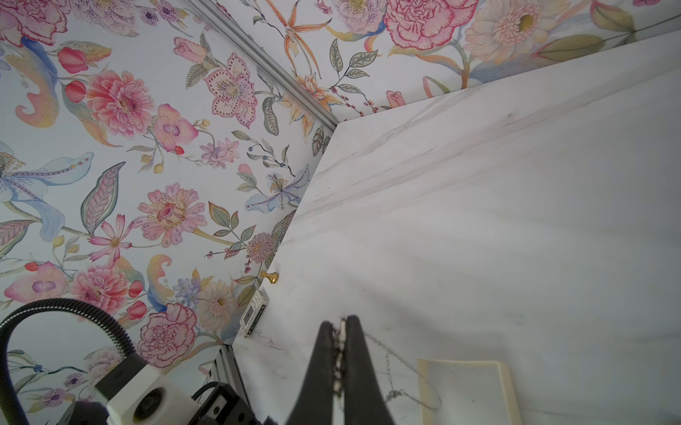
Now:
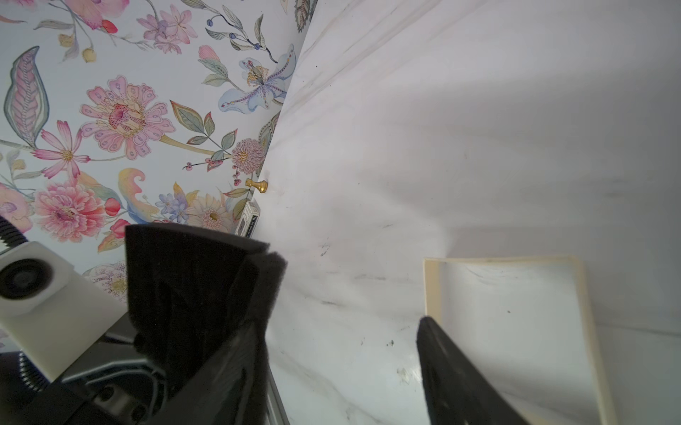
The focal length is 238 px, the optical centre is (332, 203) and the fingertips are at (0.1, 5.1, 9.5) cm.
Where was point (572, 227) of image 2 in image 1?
[500, 342]
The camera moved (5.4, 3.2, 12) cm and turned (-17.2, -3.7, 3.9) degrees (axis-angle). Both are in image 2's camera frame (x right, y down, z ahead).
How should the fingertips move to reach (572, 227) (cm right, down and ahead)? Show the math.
In image 1: (500, 342)
Lens distortion: small
Without the rotation = (500, 342) rotated by (17.2, 3.7, -3.9) degrees = (510, 252)
Parallax in x = 510 − 572 = -62 px
Pixels from centre = 510 − 332 = 178 px
Depth = (focal length × move right − pixels from centre × move ahead) / parallax = (238 × 5.4 − 178 × 12) / (-62) = (1285.2 − 2136) / (-62) = -850.8 / (-62) = 13.7 cm
Right of the camera = (x − centre x) × depth / focal length = (572 − 332) × 13.7 / 238 = 13.8 cm
Down from the camera = (y − centre y) × depth / focal length = (227 − 203) × 13.7 / 238 = 1.4 cm
From the fingertips = (right, down, depth) − fingertips = (13.8, 1.4, 13.7) − (0.1, 5.1, 9.5) = (13.7, -3.7, 4.2) cm
Between the fingers? no
